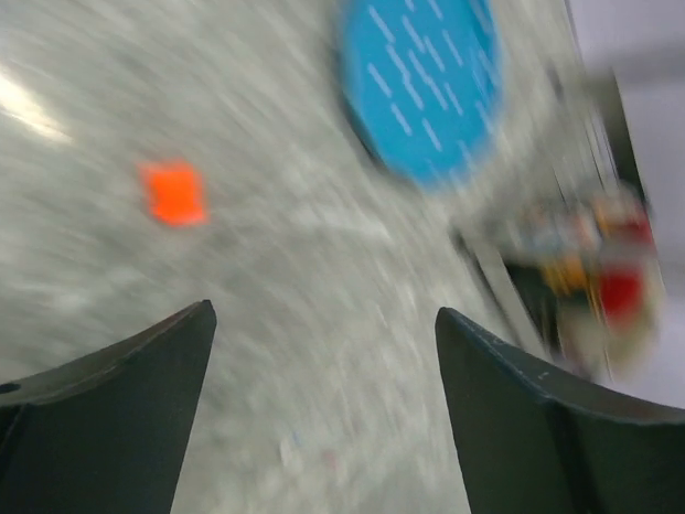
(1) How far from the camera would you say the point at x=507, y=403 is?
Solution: 8.4 cm.
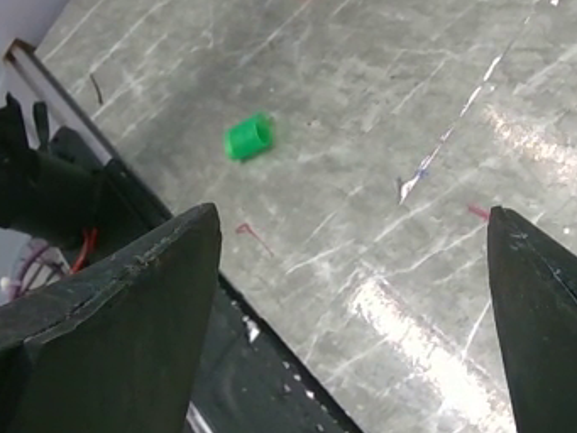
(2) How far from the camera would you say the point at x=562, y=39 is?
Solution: 34.6 cm.
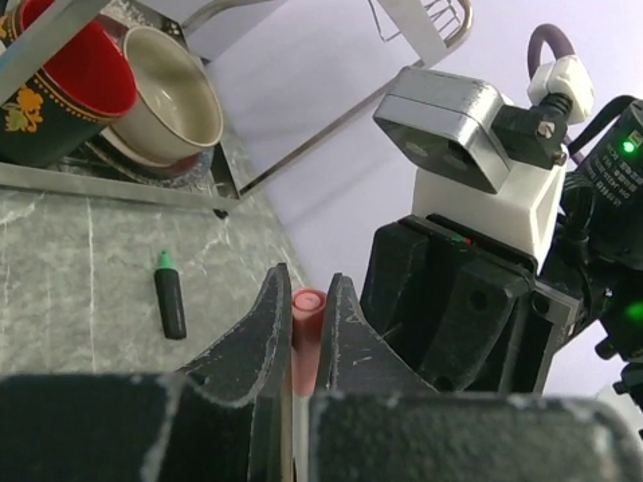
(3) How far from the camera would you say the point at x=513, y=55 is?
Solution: 77.6 cm.
